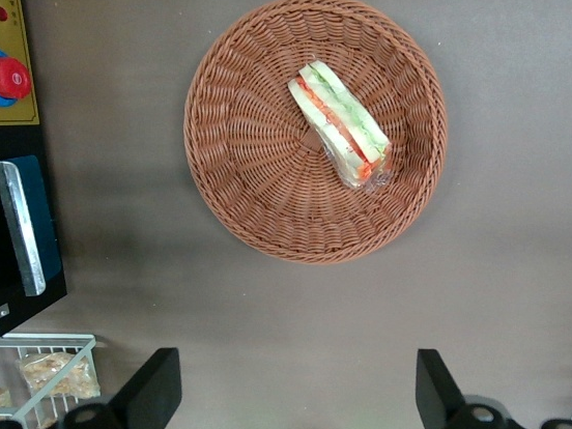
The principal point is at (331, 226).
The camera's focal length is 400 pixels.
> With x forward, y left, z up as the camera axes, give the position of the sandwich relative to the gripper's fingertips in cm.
(22.8, -3.7, 13.1)
